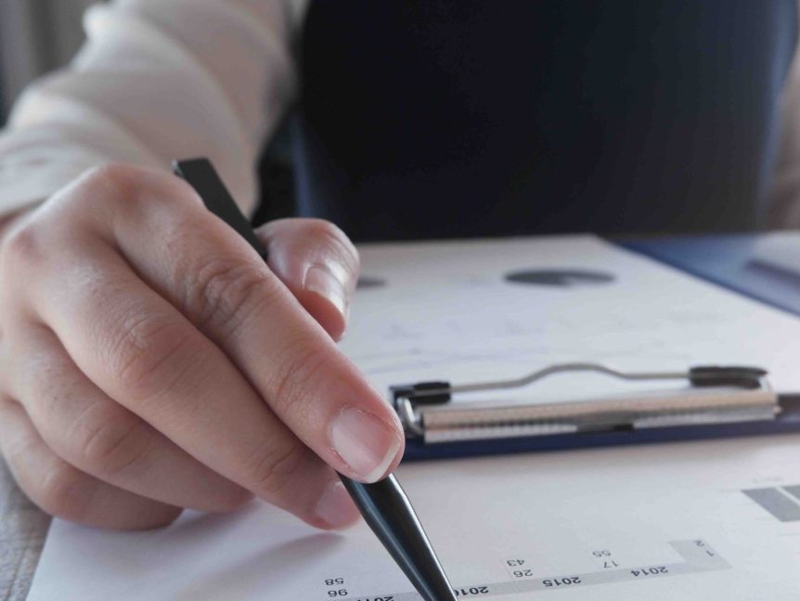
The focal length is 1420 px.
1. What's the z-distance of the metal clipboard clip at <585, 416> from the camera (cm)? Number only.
39.9
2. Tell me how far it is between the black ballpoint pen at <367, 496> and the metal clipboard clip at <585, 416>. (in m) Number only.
0.089
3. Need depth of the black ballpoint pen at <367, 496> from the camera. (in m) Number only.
0.333
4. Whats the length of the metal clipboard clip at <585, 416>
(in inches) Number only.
4.2
